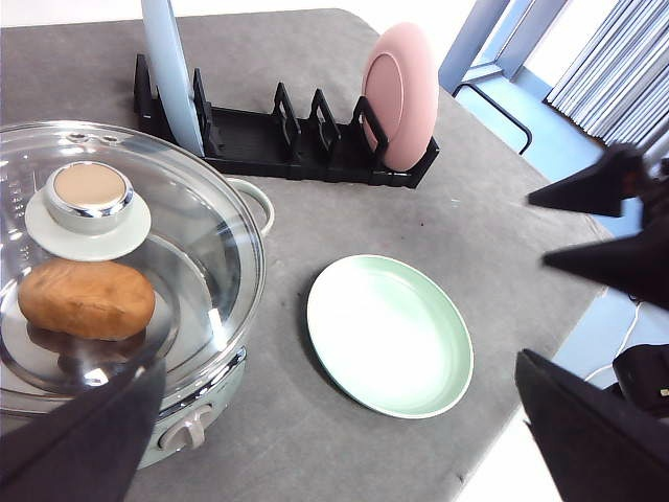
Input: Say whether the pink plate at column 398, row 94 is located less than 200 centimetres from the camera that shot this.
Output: Yes
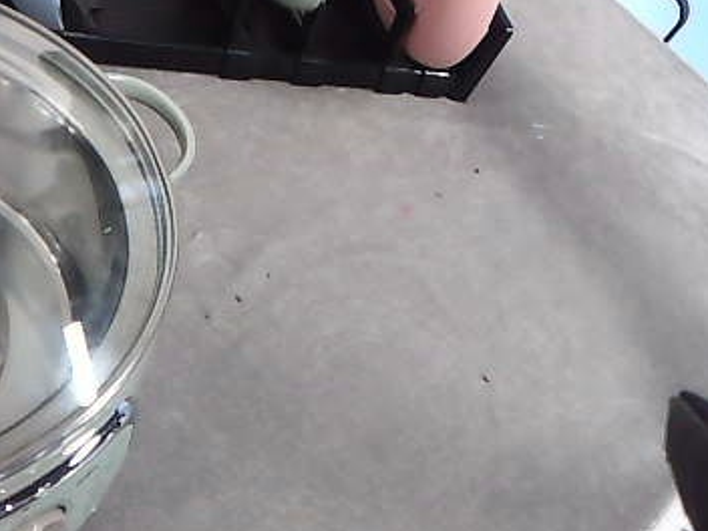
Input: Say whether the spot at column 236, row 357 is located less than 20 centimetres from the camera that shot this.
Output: No
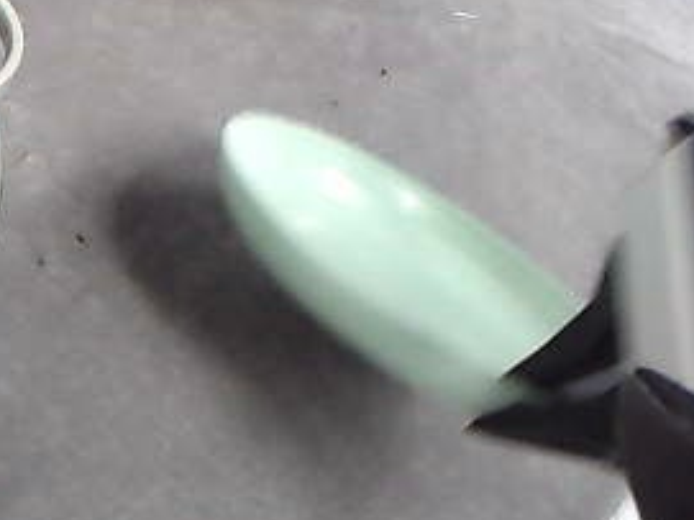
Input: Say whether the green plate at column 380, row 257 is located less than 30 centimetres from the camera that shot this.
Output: No
